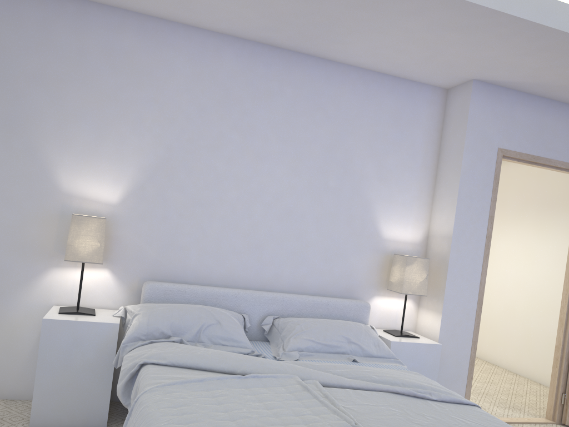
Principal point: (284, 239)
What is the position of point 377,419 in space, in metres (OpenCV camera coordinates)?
(0.38, 0.73, 2.00)

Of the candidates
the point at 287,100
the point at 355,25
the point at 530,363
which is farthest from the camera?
the point at 530,363

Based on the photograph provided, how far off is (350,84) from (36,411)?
290 centimetres

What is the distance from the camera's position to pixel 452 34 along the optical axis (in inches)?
113

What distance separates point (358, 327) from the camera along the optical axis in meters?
3.23

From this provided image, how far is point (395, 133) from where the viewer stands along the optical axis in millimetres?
3707

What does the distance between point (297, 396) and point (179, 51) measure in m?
2.33

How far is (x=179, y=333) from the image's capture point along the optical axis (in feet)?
9.16

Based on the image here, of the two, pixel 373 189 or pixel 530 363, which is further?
pixel 530 363

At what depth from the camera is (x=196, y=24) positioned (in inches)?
126

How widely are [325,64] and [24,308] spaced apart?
258 cm

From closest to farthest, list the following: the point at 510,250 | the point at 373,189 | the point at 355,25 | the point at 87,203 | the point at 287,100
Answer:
the point at 355,25 < the point at 87,203 < the point at 287,100 < the point at 373,189 < the point at 510,250

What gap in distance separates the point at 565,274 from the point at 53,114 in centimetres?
395

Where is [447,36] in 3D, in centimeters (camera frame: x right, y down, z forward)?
(96, -120, 290)

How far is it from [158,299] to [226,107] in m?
1.35

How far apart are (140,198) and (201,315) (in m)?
0.89

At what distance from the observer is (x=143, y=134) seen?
3.18 m

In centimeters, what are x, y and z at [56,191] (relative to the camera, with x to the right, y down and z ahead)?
(-141, -30, 304)

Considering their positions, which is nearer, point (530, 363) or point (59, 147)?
point (59, 147)

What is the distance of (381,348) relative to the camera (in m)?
3.15

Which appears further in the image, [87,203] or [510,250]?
[510,250]

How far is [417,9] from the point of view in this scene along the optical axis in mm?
2624

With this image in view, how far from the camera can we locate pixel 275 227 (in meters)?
3.47
